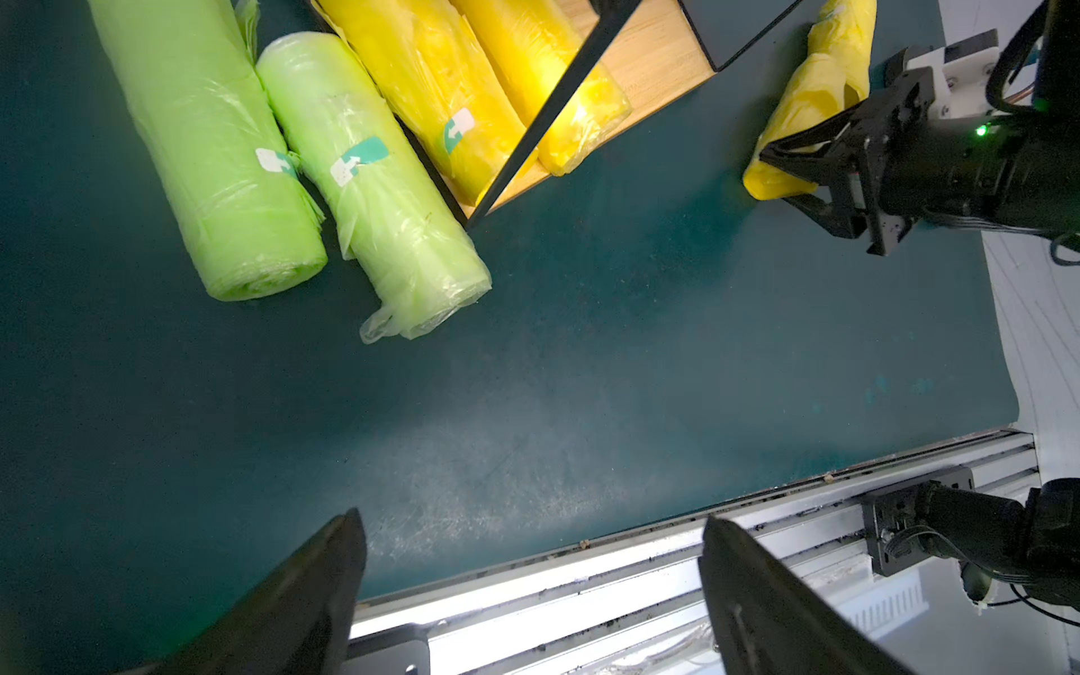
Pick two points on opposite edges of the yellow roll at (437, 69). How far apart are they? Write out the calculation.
Actual size ≈ 5.3 cm
Endpoints: (390, 105), (476, 41)
Size in pixels = √((476 − 390)² + (105 − 41)²) = 107 px
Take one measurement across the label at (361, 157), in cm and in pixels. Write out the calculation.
Actual size ≈ 2.8 cm
Endpoints: (333, 176), (383, 143)
Size in pixels = √((383 − 333)² + (176 − 143)²) = 60 px
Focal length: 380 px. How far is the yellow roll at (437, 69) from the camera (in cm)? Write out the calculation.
Depth = focal length × actual size / size in pixels = 380 × 5.3 / 107 = 18.8 cm
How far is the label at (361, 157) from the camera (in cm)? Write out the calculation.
Depth = focal length × actual size / size in pixels = 380 × 2.8 / 60 = 17.7 cm
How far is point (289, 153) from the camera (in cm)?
18.0
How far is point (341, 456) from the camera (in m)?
0.203
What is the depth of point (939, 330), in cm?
45.0
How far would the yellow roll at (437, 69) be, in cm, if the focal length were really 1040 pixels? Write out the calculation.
Depth = focal length × actual size / size in pixels = 1040 × 5.3 / 107 = 51.5 cm
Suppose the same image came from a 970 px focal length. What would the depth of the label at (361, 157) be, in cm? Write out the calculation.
Depth = focal length × actual size / size in pixels = 970 × 2.8 / 60 = 45.3 cm
